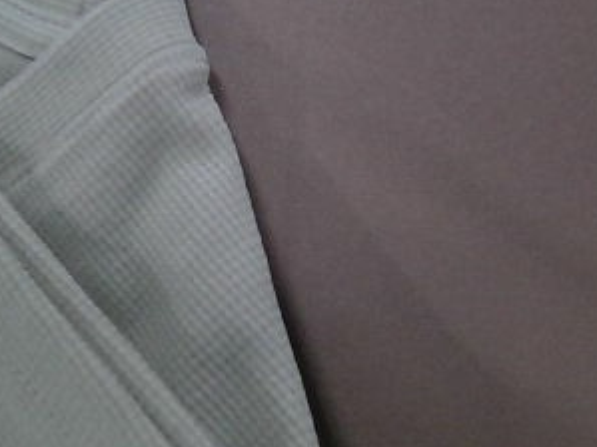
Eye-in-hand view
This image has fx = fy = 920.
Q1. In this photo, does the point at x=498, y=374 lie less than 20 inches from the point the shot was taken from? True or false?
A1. True.

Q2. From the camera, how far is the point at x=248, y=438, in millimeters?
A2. Approximately 182 millimeters.

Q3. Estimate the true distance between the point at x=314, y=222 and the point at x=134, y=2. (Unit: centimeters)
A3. Approximately 6.4 centimeters.

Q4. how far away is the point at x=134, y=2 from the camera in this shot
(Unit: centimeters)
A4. Approximately 20.9 centimeters.

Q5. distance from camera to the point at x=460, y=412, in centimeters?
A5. Approximately 19.2 centimeters.

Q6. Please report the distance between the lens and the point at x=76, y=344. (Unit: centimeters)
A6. Approximately 18.5 centimeters.

